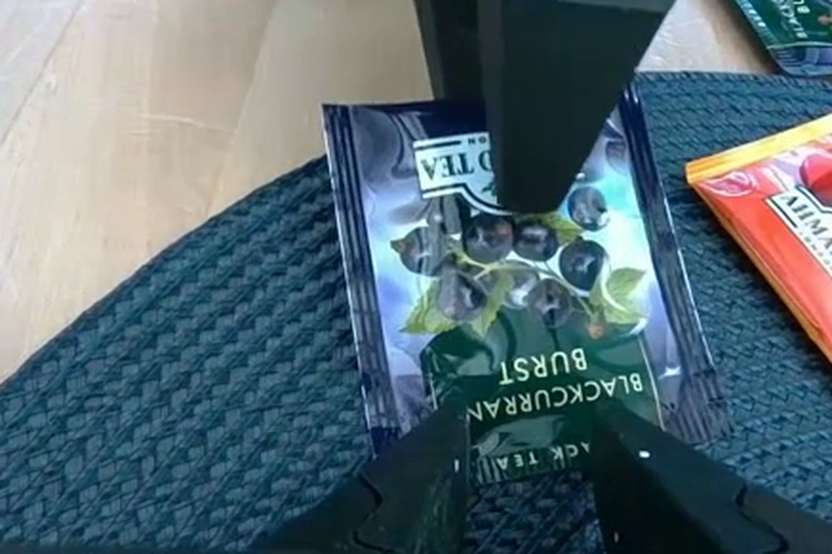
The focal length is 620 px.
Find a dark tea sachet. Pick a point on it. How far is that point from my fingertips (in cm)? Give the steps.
Where the fingertips would meet: pixel (513, 432), depth ≈ 11.0 cm
Dark tea sachet: pixel (524, 315), depth ≈ 10.7 cm
Ahead = object depth − fingertip depth = 10.7 − 11.0 = -0.3 cm
Right of the fingertips ≈ 0.2 cm
Down from the fingertips ≈ -2.1 cm
Total distance = √(ahead² + right² + down²) = √((-0.3)² + 0.2² + (-2.1)²) = 2.1 cm
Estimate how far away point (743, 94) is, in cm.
14.7
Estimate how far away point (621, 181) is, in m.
0.117
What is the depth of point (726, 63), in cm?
15.6
